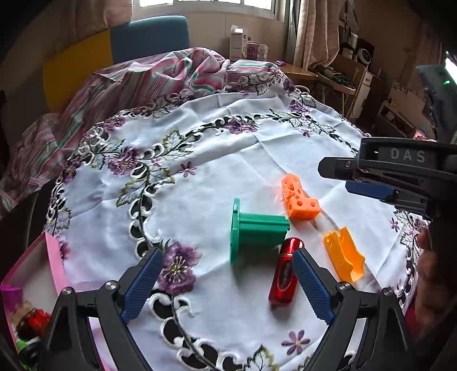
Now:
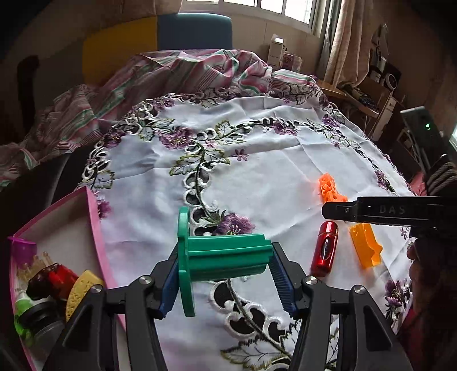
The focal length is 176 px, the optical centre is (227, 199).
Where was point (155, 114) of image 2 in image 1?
[106, 137]
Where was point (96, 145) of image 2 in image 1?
[57, 182]
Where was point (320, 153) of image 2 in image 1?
[285, 147]
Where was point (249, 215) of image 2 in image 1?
[195, 241]
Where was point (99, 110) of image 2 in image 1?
[62, 138]
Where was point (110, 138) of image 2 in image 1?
[67, 172]
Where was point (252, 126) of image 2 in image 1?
[203, 131]
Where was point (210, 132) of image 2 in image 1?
[158, 147]
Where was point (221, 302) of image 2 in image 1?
[171, 339]
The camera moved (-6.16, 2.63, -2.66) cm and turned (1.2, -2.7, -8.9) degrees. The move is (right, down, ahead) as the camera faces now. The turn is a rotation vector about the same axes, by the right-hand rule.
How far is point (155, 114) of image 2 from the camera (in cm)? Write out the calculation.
Match in image 1: (106, 137)
Lens distortion: too large to triangulate
Depth ≈ 33.9 cm
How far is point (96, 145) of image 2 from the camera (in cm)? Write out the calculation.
Match in image 1: (57, 182)
Lens distortion: too large to triangulate
Depth ≈ 27.9 cm
